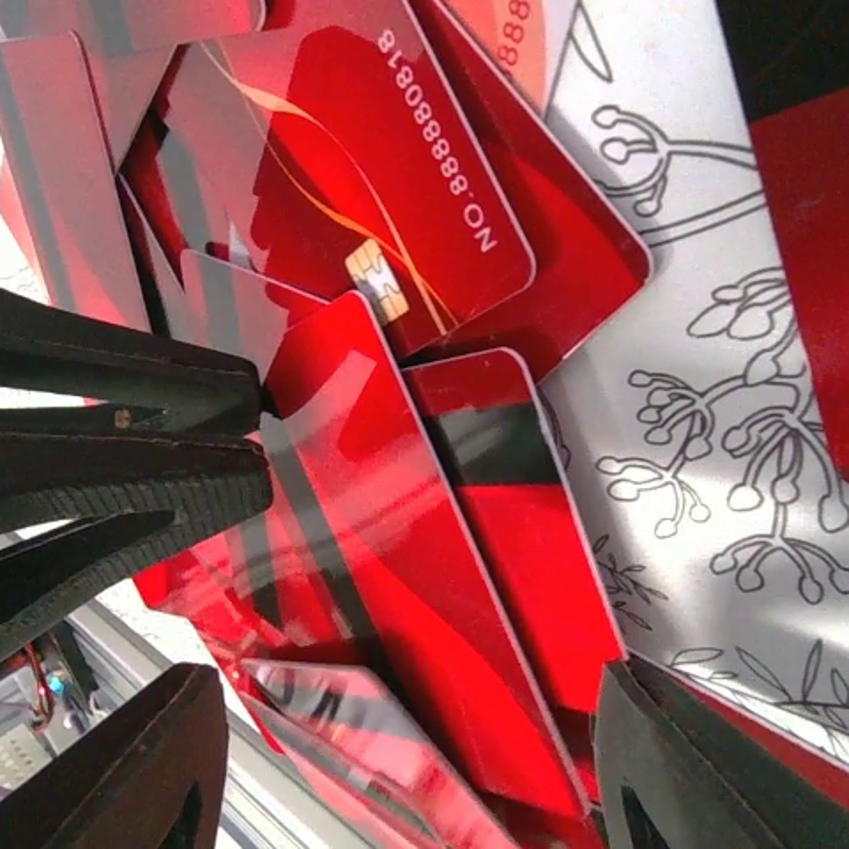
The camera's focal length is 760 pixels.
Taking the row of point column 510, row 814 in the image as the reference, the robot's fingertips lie above it.
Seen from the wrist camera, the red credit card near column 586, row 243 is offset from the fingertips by 17 millimetres right.
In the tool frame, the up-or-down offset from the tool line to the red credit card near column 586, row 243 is 55 millimetres up.
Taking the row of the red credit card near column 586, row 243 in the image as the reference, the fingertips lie below it.
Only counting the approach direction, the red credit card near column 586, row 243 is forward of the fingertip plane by 10 millimetres.
